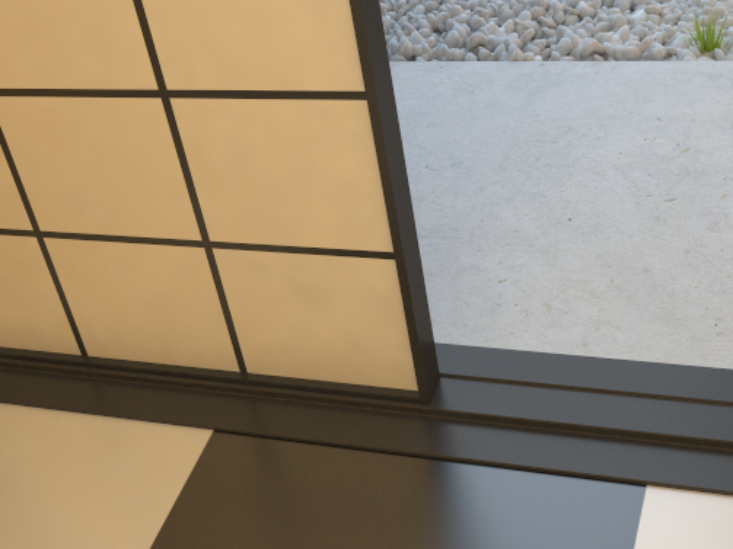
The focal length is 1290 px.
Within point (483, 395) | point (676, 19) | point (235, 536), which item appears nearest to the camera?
point (235, 536)

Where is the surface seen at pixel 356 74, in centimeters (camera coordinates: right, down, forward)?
(-1, -25, 165)

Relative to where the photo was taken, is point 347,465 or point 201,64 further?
point 347,465

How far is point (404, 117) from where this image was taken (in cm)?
294

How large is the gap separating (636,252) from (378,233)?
2.56ft

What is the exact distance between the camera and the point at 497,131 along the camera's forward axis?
2823 millimetres

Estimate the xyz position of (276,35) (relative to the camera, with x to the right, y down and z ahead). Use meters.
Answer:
(-0.12, -0.30, 1.65)

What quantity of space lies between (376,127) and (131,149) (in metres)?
0.39

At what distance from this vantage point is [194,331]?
2046mm

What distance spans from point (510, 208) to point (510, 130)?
11.6 inches

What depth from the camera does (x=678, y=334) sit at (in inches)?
87.8

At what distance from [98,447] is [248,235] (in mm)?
446

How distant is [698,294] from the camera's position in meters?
2.30

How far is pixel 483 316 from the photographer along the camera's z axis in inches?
92.3

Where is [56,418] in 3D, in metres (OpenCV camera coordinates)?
(-0.51, 0.24, 2.10)

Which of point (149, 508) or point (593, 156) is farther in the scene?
point (593, 156)

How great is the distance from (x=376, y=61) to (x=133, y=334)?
0.71 m

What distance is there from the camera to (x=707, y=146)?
2655 millimetres

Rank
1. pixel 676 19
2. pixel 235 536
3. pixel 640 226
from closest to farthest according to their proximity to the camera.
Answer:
pixel 235 536 → pixel 640 226 → pixel 676 19

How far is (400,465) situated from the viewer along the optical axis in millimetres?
1899

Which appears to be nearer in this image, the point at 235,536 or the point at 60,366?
the point at 235,536

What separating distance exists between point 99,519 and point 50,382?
35 cm

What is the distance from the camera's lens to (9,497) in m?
1.96
